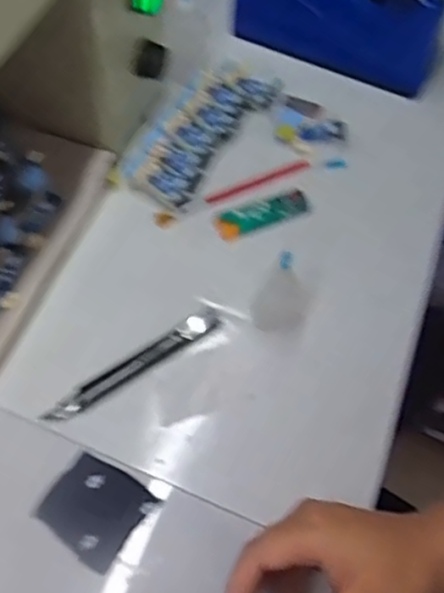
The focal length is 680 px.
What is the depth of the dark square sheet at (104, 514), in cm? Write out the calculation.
Opposite edges: (128, 474), (70, 550)
Actual size across the view ≈ 6.3 cm
Apparent size = √((128 − 70)² + (550 − 474)²) = 96 px
Distance = focal length × actual size / apparent size = 680 × 6.3 / 96 = 44.6 cm
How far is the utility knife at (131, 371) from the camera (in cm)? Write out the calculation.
Opposite edges: (42, 420), (216, 310)
Actual size across the view ≈ 15.0 cm
Apparent size = √((216 − 42)² + (420 − 310)²) = 206 px
Distance = focal length × actual size / apparent size = 680 × 15.0 / 206 = 49.5 cm
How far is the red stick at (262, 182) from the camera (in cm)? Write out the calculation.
Opposite edges: (205, 202), (309, 162)
Actual size across the view ≈ 9.8 cm
Apparent size = √((309 − 205)² + (202 − 162)²) = 111 px
Distance = focal length × actual size / apparent size = 680 × 9.8 / 111 = 60.0 cm
